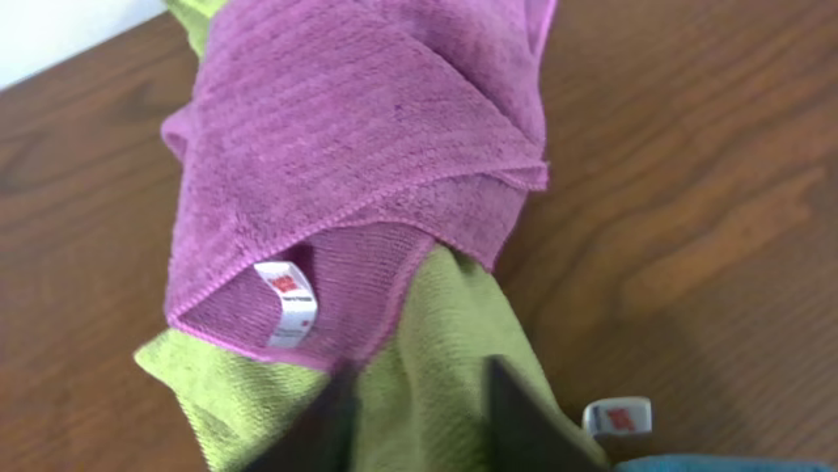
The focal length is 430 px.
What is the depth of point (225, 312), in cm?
17.0
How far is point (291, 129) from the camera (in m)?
0.166
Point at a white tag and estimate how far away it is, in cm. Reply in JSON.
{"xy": [280, 274], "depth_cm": 15.6}
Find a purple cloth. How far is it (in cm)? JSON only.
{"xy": [354, 137], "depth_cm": 16.2}
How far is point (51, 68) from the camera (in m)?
0.309
